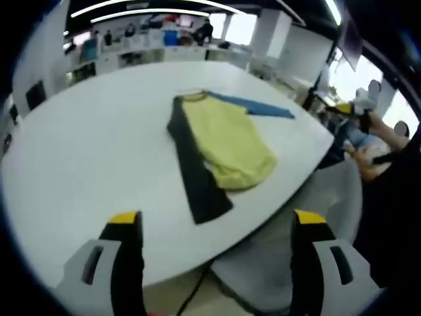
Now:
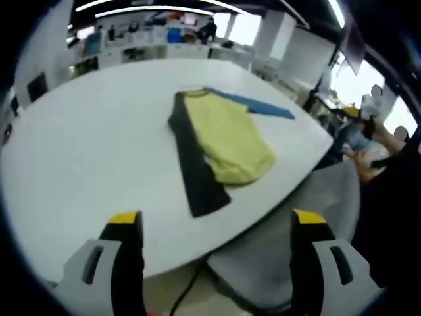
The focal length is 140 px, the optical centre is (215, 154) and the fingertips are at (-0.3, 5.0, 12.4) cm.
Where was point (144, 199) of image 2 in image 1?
[144, 202]
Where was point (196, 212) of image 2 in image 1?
[198, 218]
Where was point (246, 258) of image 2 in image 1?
[249, 263]
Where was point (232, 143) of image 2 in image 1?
[232, 147]
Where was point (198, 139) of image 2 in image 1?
[197, 145]
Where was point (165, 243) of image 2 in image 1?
[168, 249]
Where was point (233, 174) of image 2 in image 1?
[235, 180]
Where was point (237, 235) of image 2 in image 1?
[239, 240]
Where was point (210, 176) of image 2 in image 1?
[211, 182]
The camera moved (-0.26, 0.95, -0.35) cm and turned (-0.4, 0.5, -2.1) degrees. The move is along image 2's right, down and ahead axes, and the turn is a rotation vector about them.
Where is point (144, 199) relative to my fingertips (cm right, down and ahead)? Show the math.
Match in image 1: (144, 202)
Lens distortion: too large to triangulate
Depth ~ 23.2 cm
Right of the camera ~ -13.5 cm
Down from the camera ~ 8.7 cm
Offset = (right, down, depth) - fingertips = (-13.5, 8.7, 23.2) - (-0.3, 5.0, 12.4) = (-13.2, 3.7, 10.8) cm
Would the fingertips close on that exact spot? no
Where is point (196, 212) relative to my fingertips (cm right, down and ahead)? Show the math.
Match in image 1: (198, 218)
Lens distortion: small
With the camera's turn undone = (198, 218) rotated by (0.4, -0.5, 2.1) degrees = (195, 216)
Disparity in y = 216 - 212 = 4 px, too small to triangulate
Depth ~ 24.3 cm
Right of the camera ~ -3.5 cm
Down from the camera ~ 10.8 cm
Offset = (right, down, depth) - fingertips = (-3.5, 10.8, 24.3) - (-0.3, 5.0, 12.4) = (-3.2, 5.8, 11.9) cm
Would the fingertips close on that exact spot? no
